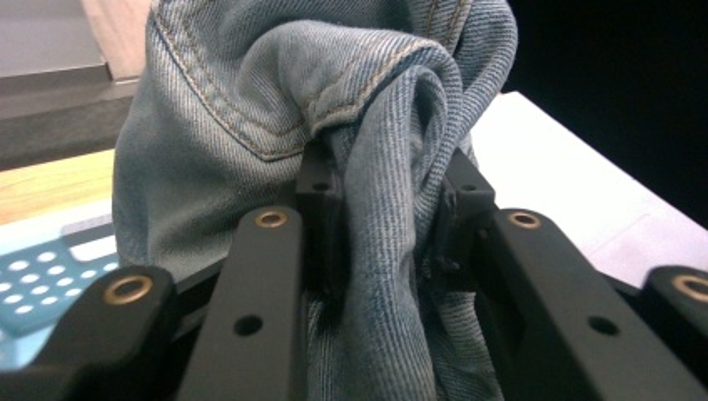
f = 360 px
- quick q: the spot at (288, 69) under 6 centimeters from the cam?
- no
- Measure the spot at (179, 71) to the spot at (293, 45), straight line. In centimeters, please.
- 3.4 centimeters
- Next, the distance between the spot at (371, 263) and the spot at (401, 137). In centimeters, please.
- 2.8 centimeters
- what depth is the spot at (293, 45) at
In centimeters, please.
- 9.6 centimeters
- Looking at this photo, what's the depth of the spot at (401, 137) (centimeters)?
- 8.1 centimeters
- how far away is the spot at (463, 116) from the camera in this shot
In centimeters, please.
- 9.5 centimeters
- please estimate depth for the spot at (371, 263)
In centimeters, please.
- 8.0 centimeters
- What distance separates the spot at (470, 263) from the camera (centimeters)?
- 8.8 centimeters
